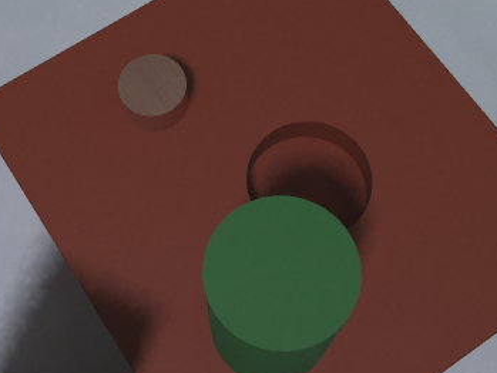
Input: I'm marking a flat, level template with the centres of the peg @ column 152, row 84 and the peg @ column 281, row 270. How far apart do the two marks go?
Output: about 8.1 centimetres
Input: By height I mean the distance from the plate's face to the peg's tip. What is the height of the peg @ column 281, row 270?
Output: about 6.4 centimetres
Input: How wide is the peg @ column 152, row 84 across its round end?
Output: about 2.2 centimetres
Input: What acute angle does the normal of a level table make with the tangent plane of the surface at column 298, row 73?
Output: about 90°
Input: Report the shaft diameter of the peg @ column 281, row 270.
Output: about 3.6 centimetres
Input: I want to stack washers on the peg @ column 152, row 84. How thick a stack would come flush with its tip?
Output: about 1.2 centimetres
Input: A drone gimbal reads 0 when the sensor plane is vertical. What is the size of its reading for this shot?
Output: about 71°
